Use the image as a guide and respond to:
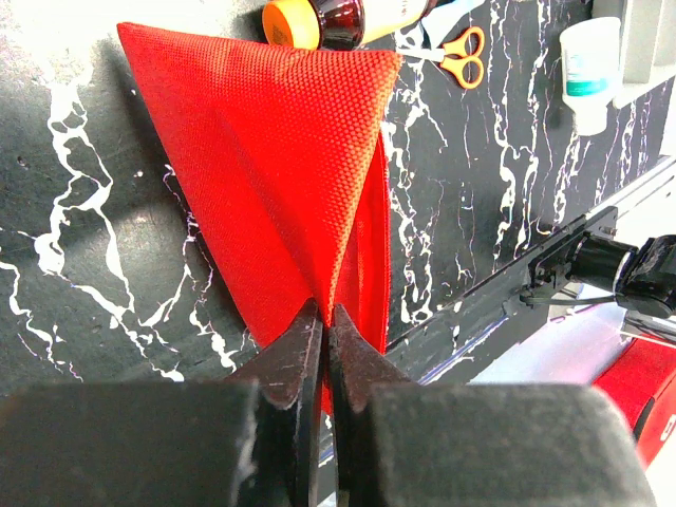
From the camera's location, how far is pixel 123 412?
32 mm

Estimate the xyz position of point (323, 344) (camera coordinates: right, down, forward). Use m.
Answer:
(-0.002, 0.025, 0.118)

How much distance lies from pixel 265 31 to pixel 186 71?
10.1cm

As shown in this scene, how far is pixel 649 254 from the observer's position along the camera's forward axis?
45.1cm

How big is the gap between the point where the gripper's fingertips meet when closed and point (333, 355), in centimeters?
5.5

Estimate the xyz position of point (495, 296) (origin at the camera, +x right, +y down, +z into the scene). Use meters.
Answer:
(0.185, 0.044, 0.461)

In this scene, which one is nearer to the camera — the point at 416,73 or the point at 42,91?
the point at 42,91

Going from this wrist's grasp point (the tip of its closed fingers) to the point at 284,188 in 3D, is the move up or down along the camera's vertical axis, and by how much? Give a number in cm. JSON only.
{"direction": "up", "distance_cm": 3.8}

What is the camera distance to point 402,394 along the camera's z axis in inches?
1.31

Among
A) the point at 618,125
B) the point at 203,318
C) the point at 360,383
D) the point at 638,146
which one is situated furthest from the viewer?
the point at 638,146

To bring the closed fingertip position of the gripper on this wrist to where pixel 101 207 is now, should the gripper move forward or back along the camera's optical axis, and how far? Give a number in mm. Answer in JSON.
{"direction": "forward", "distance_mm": 57}

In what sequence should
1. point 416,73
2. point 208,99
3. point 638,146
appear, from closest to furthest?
point 208,99 → point 416,73 → point 638,146

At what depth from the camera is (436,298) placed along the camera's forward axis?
1.295ft

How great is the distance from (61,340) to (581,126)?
0.474 meters

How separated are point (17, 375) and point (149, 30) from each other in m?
0.180

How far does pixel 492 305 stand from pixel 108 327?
38.7 centimetres

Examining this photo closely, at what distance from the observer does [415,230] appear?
0.348 meters

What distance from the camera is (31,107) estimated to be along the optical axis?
178 mm

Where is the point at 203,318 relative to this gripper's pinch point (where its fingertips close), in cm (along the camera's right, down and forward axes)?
(-7.7, 2.0, 10.9)

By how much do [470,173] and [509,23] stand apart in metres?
0.124

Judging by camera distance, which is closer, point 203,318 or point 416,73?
point 203,318

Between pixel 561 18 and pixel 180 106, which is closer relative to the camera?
pixel 180 106

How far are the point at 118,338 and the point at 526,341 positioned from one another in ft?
1.611

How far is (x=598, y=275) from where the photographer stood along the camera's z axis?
1.613ft

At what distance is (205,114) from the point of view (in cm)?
13.5

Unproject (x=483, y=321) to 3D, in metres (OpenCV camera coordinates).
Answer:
(0.171, 0.073, 0.463)

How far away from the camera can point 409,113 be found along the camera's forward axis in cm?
30.4
